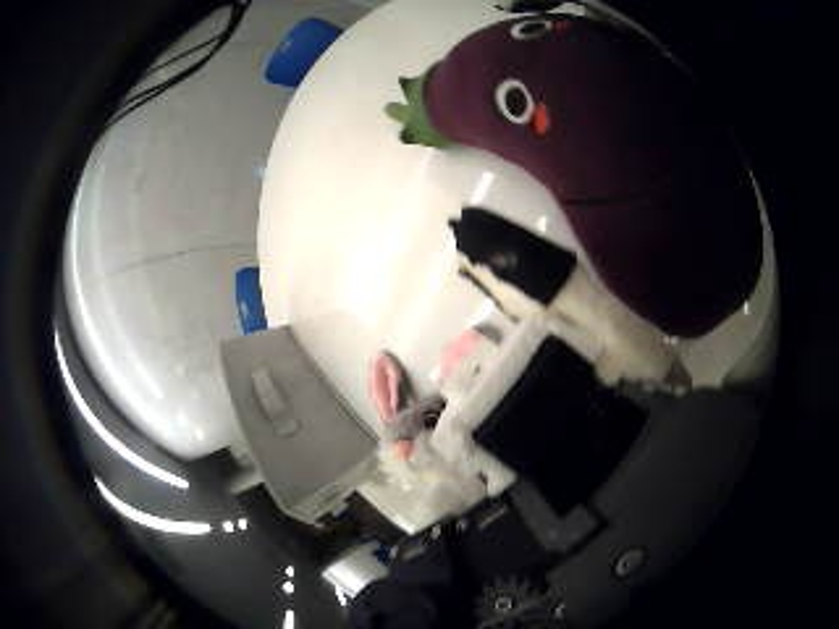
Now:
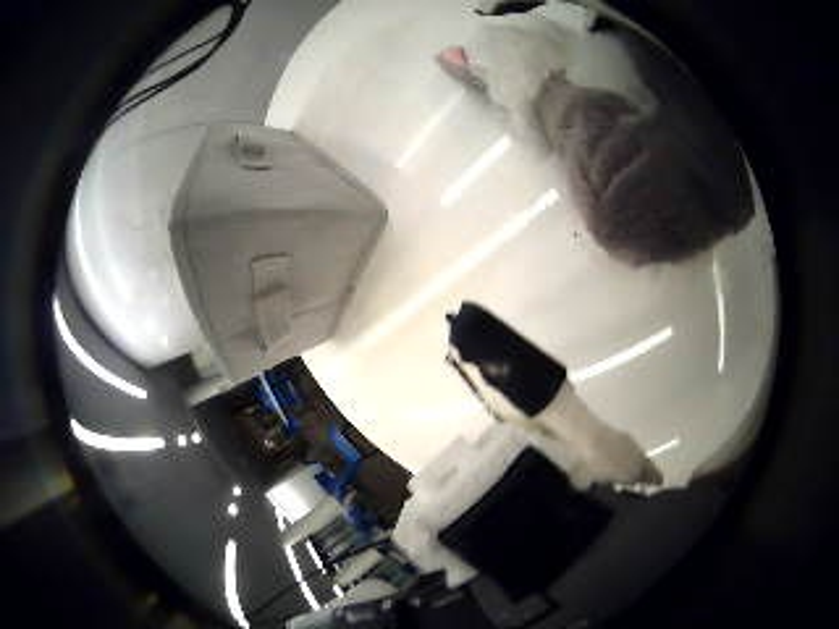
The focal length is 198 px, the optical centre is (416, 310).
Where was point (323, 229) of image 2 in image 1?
[349, 471]
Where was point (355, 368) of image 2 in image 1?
[389, 497]
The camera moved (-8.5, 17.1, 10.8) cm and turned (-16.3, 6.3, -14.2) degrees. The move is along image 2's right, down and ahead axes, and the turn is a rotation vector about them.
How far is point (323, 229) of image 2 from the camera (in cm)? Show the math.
Same point in image 1: (349, 471)
Lens distortion: too large to triangulate
Depth ≈ 12.5 cm
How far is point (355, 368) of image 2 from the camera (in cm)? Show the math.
Same point in image 1: (389, 497)
Lens distortion: too large to triangulate
Depth ≈ 27.7 cm
